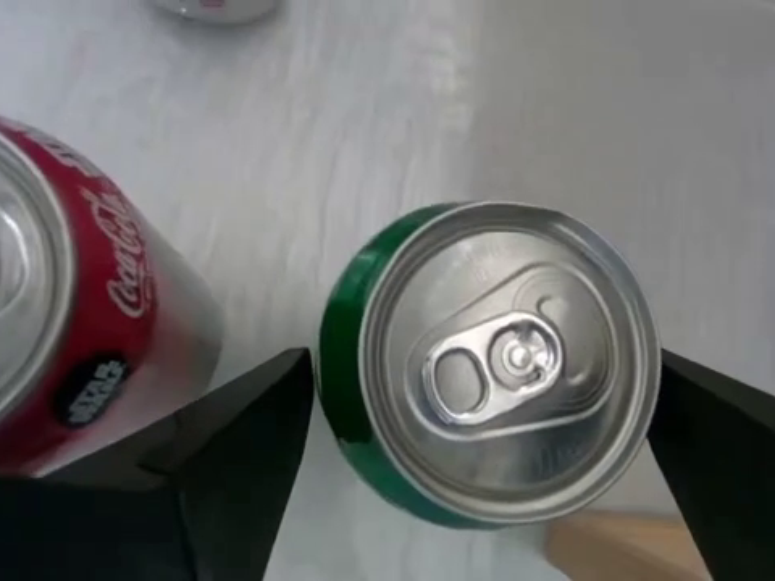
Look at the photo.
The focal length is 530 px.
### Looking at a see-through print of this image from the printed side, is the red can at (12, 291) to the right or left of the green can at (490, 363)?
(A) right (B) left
B

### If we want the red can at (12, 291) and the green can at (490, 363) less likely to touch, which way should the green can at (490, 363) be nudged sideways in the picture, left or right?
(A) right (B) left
A

